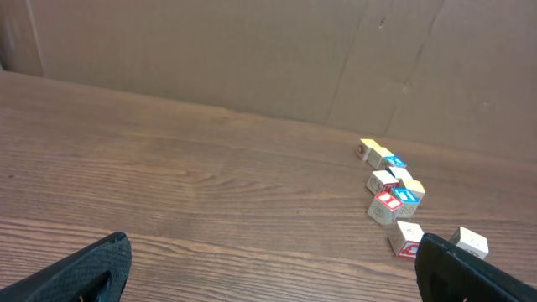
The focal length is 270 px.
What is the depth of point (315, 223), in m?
0.348
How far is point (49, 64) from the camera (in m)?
0.585
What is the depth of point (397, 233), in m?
0.331
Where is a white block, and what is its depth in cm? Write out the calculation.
Pixel: (405, 235)
Endpoints: (398, 257), (409, 223)
Size in the image = √((409 − 398)² + (257 − 223)²) = 36 px
Actual size ≈ 4.3 cm
Distance = focal length × actual size / size in the image = 270 × 4.3 / 36 = 32.2 cm
